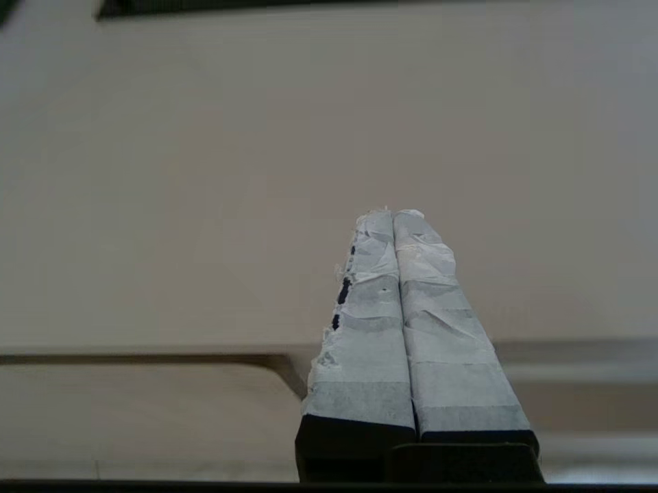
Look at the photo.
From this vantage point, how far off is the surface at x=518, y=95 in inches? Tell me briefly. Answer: Estimated at 10.9 inches.
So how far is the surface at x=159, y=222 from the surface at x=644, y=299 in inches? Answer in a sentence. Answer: I get 10.0 inches.
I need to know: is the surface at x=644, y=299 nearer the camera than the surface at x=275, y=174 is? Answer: yes
